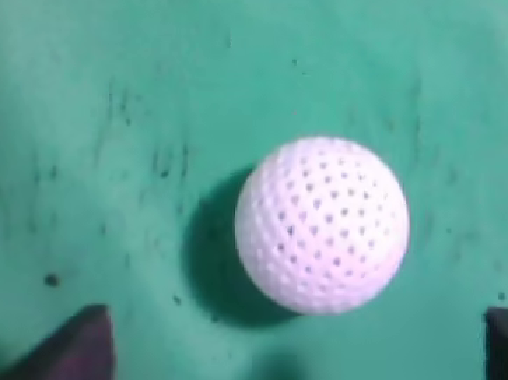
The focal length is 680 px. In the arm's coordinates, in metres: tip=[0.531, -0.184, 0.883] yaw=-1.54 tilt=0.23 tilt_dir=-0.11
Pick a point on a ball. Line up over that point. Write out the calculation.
Ball: at (322, 208)
Going straight down, the gripper lands at: (286, 246)
Gap right in the image: about 0.007 m
Gap up in the image: about 0.008 m
Image right, in the arm's axes = (cos(yaw), sin(yaw)) = (cos(-1.54), sin(-1.54)) = (0.031, -1.000)
Image up, in the arm's axes = (-sin(yaw), cos(yaw)) = (1.000, 0.031)
Move = gap right * image right + gap up * image up = 0.007 * (0.031, -1.000) + 0.008 * (1.000, 0.031) = (0.008, -0.007) m
Goal = tip + move = (0.531, -0.184) + (0.008, -0.007) = (0.539, -0.191) m
Length of the move = sqrt(0.008^2 + (-0.007)^2) = 0.011 m
Lined up before moving (within 0.02 m)? 0.011 < 0.02, so yes
